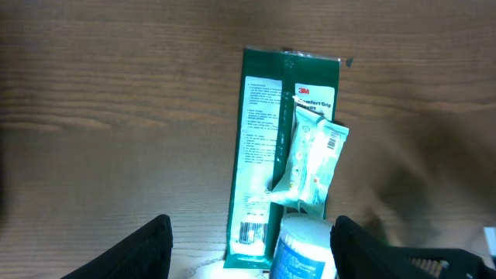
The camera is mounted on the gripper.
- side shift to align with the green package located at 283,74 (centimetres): right 4.7
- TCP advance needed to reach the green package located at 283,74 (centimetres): 28.5
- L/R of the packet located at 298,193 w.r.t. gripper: right
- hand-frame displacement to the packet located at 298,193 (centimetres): right 6.3, down 12.9 and forward 18.7
